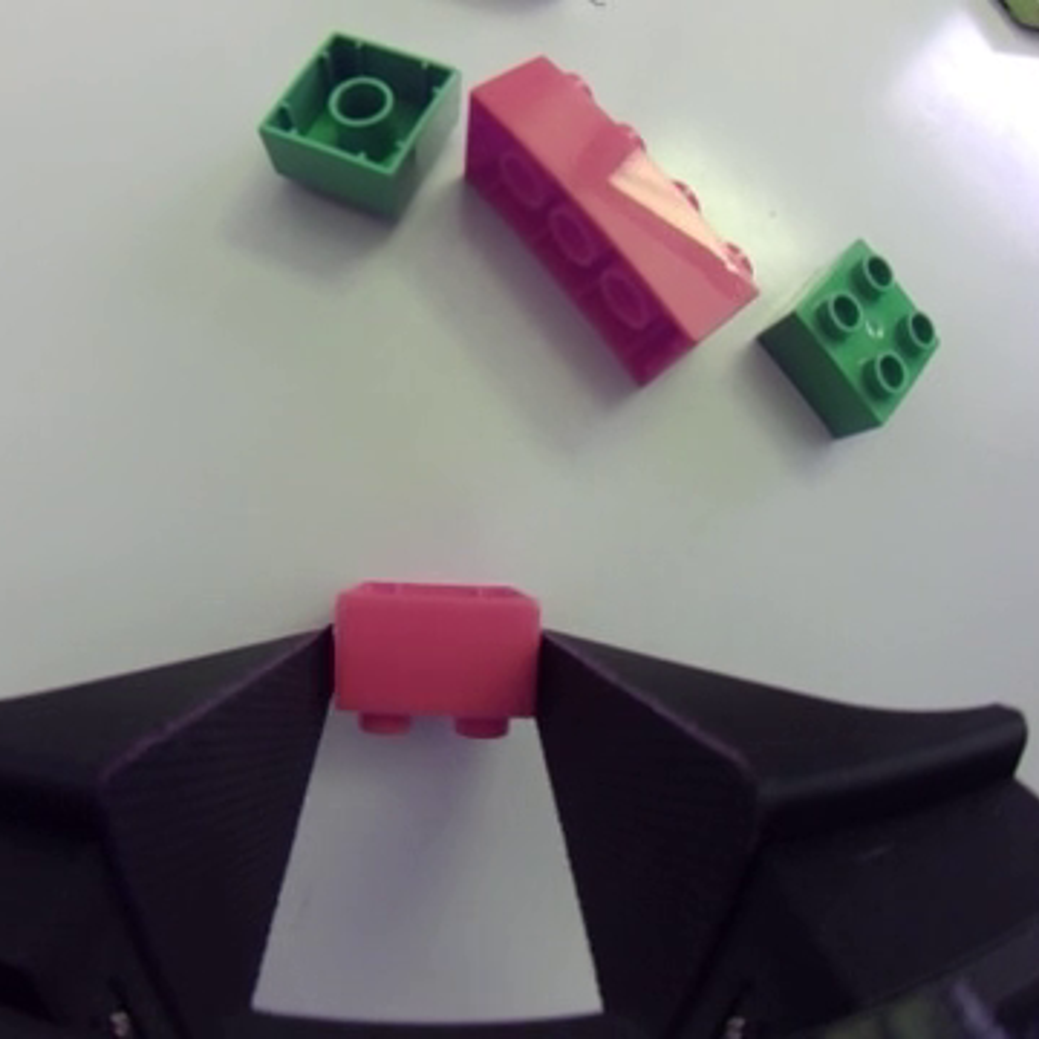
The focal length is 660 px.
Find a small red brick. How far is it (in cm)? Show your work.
Location: (434, 642)
Opposite edges: (432, 718), (439, 585)
Apparent size = √((439 - 432)² + (718 - 585)²) = 133 px
Actual size ≈ 1.9 cm
Depth = focal length · actual size / apparent size = 660 · 1.9 / 133 = 9.4 cm
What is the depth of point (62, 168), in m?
0.143
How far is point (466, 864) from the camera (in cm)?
12.2
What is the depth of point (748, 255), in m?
0.136
